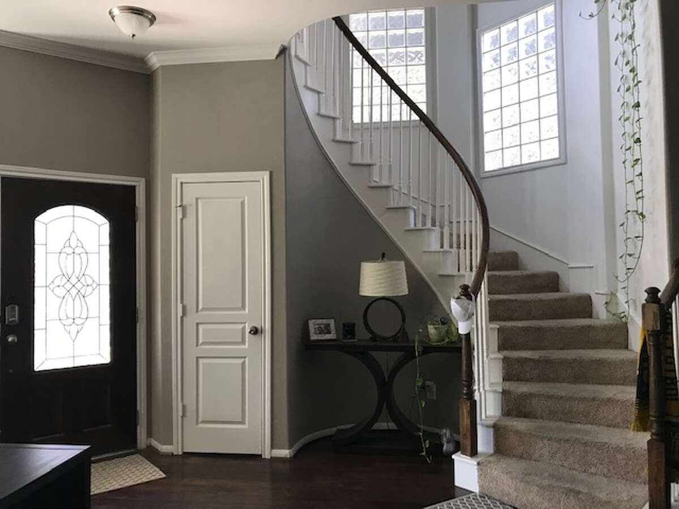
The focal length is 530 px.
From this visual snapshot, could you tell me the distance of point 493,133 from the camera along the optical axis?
5.38 metres

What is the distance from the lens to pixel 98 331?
3.85m

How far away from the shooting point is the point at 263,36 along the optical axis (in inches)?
145

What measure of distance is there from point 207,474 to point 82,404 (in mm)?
1073

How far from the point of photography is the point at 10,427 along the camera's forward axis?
3.49 m

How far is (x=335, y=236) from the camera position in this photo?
173 inches

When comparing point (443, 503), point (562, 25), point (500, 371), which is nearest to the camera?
point (443, 503)

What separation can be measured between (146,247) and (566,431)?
3.19 m

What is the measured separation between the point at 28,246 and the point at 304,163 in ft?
6.69

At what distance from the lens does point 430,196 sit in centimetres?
436

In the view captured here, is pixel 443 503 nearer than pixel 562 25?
Yes

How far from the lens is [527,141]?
5.10m

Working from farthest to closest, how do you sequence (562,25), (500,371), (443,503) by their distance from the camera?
(562,25) > (500,371) > (443,503)

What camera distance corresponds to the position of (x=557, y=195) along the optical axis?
4.81 metres

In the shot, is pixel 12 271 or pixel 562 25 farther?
pixel 562 25

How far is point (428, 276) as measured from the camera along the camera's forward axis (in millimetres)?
4363

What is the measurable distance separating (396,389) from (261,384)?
1.23 metres

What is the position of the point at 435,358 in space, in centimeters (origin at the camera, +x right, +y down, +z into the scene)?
(79, 86, 435)

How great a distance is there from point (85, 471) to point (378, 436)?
2398 millimetres

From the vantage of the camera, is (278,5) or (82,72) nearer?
(278,5)

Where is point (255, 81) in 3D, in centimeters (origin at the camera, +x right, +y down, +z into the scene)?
(-63, -129, 393)

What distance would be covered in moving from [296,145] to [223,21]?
1009 mm

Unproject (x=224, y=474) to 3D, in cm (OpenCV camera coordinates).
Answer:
(-77, 147, 352)
